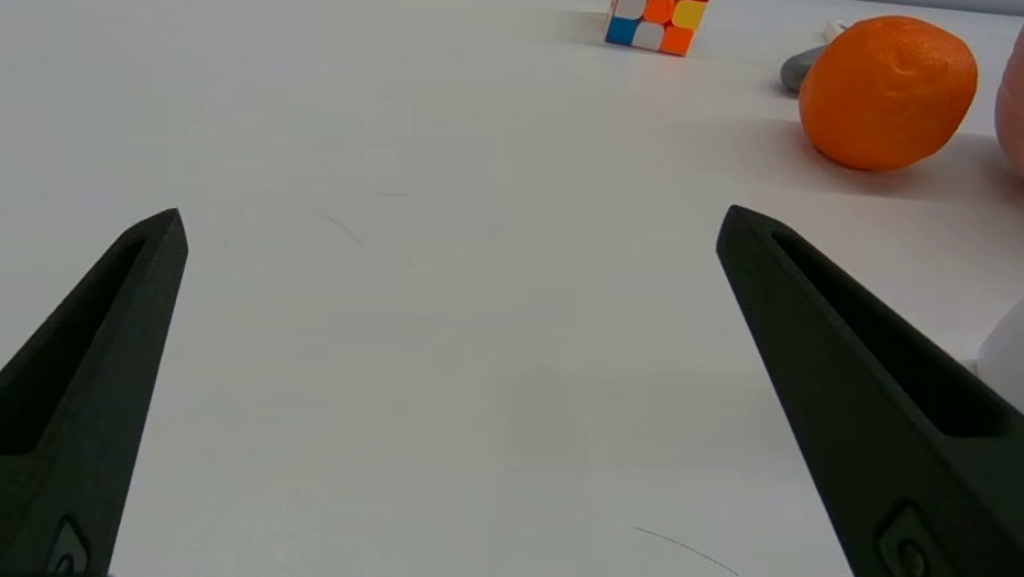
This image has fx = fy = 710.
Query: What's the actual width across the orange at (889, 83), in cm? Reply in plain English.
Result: Side to side, the width of the orange at (889, 83) is about 7.2 centimeters.
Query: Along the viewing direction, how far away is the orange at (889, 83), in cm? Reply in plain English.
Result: The distance from the camera to the orange at (889, 83) is 33.9 centimeters.
